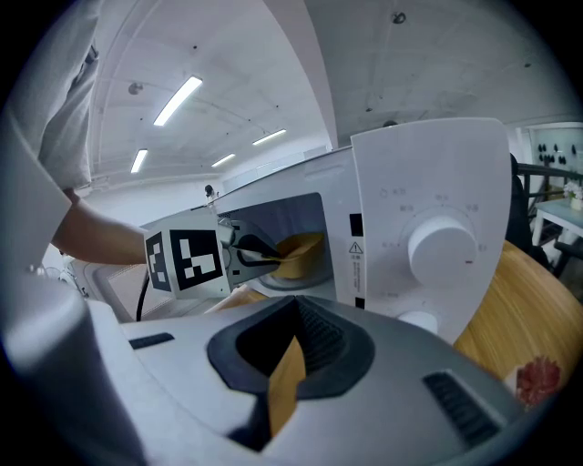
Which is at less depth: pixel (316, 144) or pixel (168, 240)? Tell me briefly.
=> Pixel (168, 240), it seems.
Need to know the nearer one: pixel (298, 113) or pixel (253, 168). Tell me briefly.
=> pixel (298, 113)
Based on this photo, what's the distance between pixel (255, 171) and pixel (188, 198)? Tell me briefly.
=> It comes to 2.82 m.
